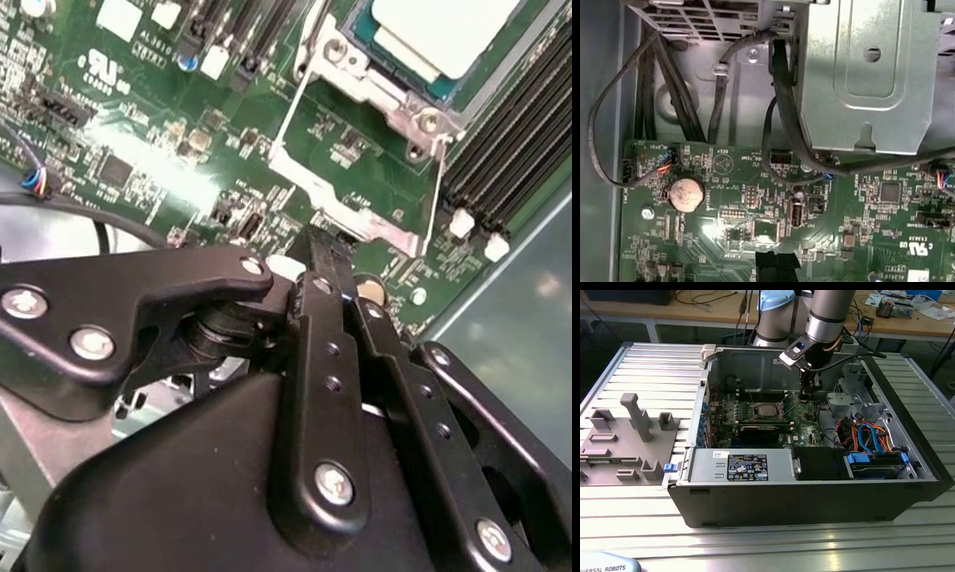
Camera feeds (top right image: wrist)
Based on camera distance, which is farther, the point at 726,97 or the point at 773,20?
the point at 726,97

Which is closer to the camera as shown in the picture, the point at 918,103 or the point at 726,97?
the point at 918,103

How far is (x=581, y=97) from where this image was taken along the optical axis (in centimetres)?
15.7

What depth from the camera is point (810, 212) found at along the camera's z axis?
0.702 ft

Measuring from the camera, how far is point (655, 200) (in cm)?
21.1

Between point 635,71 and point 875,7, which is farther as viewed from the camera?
point 635,71

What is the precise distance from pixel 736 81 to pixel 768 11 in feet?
0.272

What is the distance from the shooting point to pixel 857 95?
5.01 inches

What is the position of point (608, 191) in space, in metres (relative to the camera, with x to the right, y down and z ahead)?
(-0.091, 0.029, 0.197)

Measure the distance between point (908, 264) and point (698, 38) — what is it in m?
0.187

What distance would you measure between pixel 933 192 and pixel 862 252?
5.7cm

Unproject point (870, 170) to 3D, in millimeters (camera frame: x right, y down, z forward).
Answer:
(60, 17, 205)

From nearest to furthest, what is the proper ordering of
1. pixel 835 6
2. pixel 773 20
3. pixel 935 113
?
pixel 835 6, pixel 773 20, pixel 935 113

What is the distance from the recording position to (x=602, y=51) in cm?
17.5

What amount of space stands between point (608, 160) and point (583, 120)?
0.038m

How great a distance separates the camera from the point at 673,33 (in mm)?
196

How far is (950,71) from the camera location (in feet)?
0.740

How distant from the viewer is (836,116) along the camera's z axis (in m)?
0.127

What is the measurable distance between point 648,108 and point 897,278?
0.618 ft

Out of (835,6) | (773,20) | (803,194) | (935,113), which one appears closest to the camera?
(835,6)

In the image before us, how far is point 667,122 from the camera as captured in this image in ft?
0.730

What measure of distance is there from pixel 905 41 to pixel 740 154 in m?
0.115

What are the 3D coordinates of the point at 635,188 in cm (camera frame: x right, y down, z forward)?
(-8.0, 2.9, 21.0)
